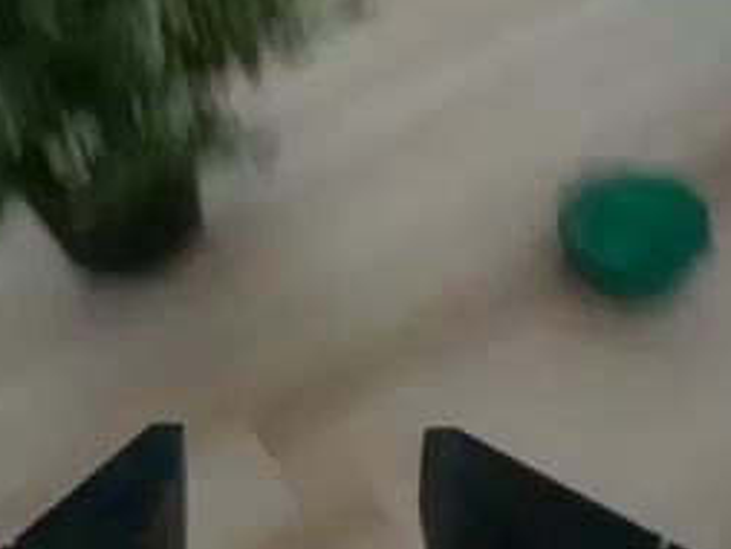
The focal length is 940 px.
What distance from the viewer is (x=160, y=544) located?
8.1cm

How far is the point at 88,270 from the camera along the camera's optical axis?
40.4 cm

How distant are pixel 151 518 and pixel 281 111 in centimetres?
39.0

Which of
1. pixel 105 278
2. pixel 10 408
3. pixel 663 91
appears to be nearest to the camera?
pixel 10 408

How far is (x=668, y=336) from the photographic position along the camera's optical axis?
371 mm

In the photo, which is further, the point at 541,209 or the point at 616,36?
the point at 616,36

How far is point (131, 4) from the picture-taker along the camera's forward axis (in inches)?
10.03

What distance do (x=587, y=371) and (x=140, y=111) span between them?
0.195 meters

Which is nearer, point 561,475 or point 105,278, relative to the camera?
point 561,475

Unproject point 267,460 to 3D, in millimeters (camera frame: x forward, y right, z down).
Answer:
(348, -38, 70)

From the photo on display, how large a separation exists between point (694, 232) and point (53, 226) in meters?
0.246

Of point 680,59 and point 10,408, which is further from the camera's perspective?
point 680,59

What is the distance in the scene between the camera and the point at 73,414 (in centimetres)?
36.4

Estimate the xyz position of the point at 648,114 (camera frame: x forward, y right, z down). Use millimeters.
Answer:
(436, 121, -70)

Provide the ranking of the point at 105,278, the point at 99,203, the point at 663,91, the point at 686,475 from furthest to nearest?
the point at 663,91 > the point at 105,278 > the point at 686,475 > the point at 99,203

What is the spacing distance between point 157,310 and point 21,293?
65 millimetres

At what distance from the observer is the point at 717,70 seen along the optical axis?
450 mm

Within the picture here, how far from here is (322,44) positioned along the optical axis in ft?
1.575

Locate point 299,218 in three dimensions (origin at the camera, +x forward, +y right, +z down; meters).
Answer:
(0.416, -0.031, -0.025)

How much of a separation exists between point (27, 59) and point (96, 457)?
167 mm

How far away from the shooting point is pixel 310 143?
44.1cm

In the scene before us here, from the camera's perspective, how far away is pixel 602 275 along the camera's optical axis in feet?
1.219

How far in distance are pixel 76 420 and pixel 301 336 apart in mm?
97
